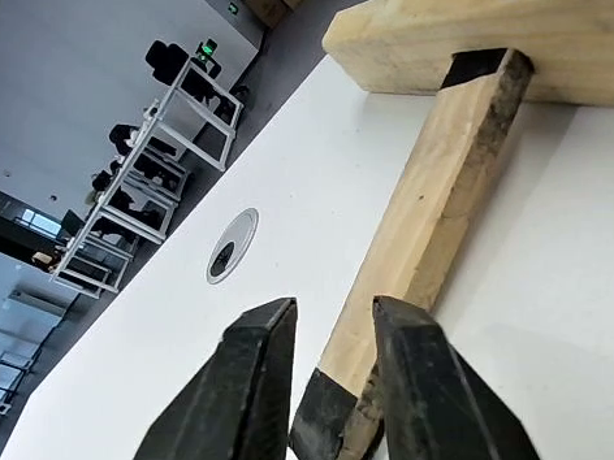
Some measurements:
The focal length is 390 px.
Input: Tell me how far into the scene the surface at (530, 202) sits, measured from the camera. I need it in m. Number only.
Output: 0.136
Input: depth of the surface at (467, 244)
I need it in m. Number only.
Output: 0.146
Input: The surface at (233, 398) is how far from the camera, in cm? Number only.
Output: 5.9
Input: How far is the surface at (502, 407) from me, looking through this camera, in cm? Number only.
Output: 5.7
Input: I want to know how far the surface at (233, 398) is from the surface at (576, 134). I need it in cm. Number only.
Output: 14.4
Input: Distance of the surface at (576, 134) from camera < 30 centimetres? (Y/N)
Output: Y
